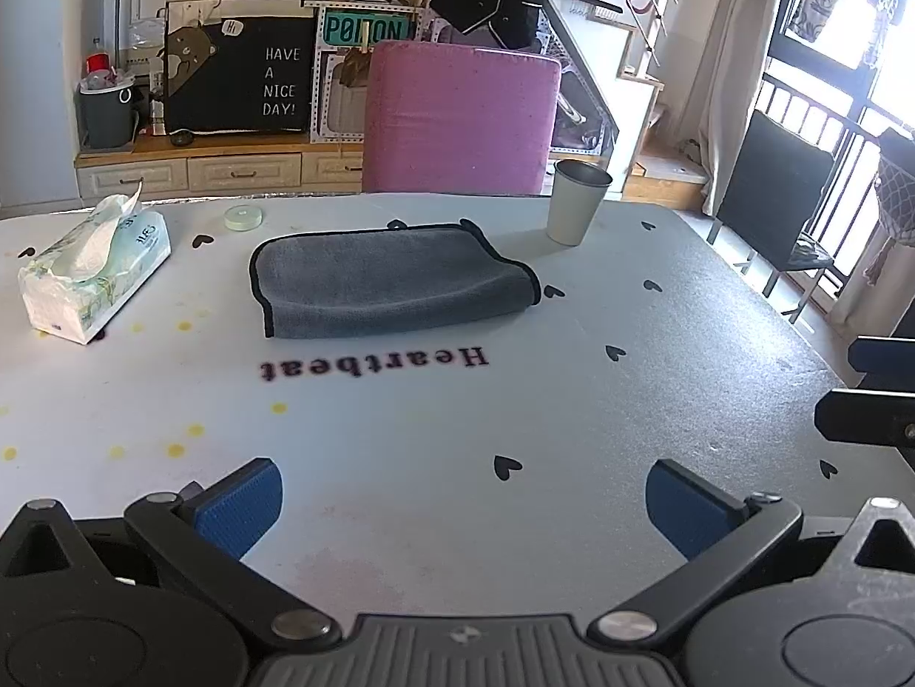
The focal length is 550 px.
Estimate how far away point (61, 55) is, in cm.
145.8
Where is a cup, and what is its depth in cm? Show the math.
Location: (578, 190)
Edges: (552, 191), (595, 213)
Span in the image = √((595 - 552)² + (213 - 191)²) = 48 px
Physical span ≈ 6.4 cm
Depth = focal length · physical span / span in the image = 550 · 6.4 / 48 = 73.3 cm
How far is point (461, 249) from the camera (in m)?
0.680
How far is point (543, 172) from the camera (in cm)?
222.6
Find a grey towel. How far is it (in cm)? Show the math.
Location: (413, 277)
Edges: (253, 292), (529, 266)
Span in the image = √((529 - 253)² + (292 - 266)²) = 277 px
Physical span ≈ 29.8 cm
Depth = focal length · physical span / span in the image = 550 · 29.8 / 277 = 59.2 cm
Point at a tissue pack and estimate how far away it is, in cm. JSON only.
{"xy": [72, 287], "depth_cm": 42.0}
